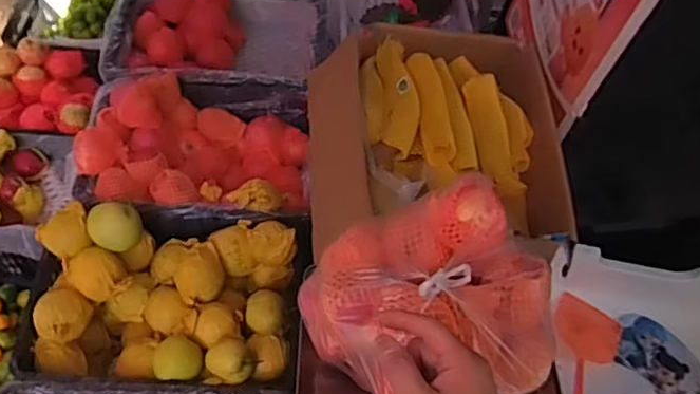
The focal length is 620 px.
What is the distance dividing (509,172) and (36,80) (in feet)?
4.588

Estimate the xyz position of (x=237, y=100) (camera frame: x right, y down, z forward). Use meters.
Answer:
(-0.250, -0.206, 1.345)

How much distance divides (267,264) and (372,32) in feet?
1.504

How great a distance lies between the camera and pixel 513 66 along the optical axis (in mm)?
1126

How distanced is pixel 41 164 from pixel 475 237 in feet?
4.667

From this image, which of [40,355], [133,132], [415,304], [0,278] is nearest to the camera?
[415,304]

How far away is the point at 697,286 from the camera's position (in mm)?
1436

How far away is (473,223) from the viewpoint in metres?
0.695

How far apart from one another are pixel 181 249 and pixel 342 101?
405 millimetres

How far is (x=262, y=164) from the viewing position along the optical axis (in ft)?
4.552

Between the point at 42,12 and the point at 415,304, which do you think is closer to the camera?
the point at 415,304

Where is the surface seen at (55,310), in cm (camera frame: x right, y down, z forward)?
(-50.0, 19.1, 99.4)

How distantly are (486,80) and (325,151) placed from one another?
0.322 meters

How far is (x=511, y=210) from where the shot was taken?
3.647 feet

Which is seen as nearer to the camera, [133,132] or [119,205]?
[119,205]

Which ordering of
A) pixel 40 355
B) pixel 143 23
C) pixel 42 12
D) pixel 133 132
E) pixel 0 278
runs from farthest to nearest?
pixel 42 12, pixel 0 278, pixel 143 23, pixel 133 132, pixel 40 355

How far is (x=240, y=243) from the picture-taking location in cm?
110.2

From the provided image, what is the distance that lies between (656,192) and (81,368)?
1427mm

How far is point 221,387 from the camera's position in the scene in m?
0.968

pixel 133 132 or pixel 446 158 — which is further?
pixel 133 132

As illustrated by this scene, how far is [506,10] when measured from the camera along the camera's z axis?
4.777 ft

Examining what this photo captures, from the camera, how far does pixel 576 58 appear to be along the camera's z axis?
45.16 inches

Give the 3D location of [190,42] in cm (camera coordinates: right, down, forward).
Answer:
(-37.4, -35.4, 143.5)
